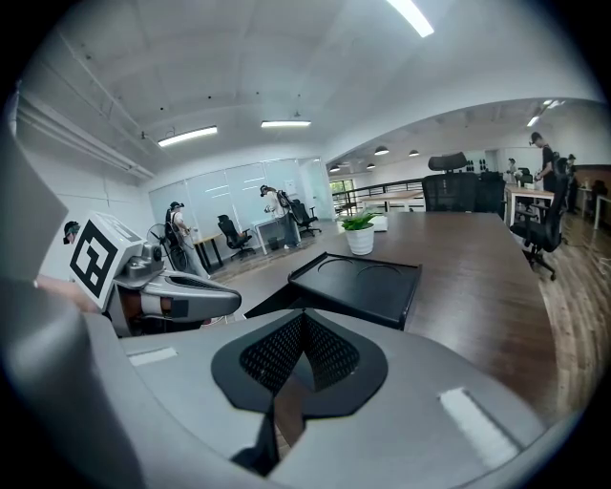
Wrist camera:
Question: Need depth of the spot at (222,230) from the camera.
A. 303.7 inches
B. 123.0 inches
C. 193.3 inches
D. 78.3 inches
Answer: B.

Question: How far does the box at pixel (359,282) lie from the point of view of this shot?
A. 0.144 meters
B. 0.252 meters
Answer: B.

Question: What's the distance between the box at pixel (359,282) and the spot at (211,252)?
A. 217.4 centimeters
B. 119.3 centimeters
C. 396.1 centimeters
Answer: C.

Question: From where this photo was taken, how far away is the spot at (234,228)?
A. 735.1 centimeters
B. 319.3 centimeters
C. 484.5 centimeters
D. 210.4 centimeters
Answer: B.

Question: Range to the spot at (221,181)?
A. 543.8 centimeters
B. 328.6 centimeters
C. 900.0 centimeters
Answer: B.

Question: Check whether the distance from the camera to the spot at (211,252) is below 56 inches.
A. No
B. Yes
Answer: A.

